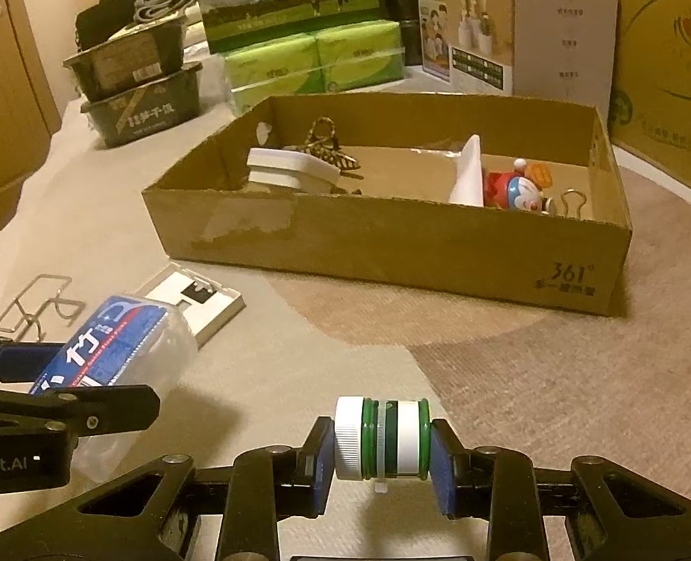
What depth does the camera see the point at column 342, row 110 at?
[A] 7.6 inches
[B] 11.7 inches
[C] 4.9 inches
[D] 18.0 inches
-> [D]
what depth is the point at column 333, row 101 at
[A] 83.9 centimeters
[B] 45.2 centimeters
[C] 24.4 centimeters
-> [B]
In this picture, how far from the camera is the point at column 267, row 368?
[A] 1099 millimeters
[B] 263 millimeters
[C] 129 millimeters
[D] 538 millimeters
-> [B]
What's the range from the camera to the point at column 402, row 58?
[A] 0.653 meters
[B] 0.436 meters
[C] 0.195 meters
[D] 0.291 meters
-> [A]
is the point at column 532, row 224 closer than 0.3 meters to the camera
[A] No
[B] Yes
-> [B]
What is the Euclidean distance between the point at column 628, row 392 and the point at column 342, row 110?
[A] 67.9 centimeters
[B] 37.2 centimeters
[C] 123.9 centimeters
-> [B]
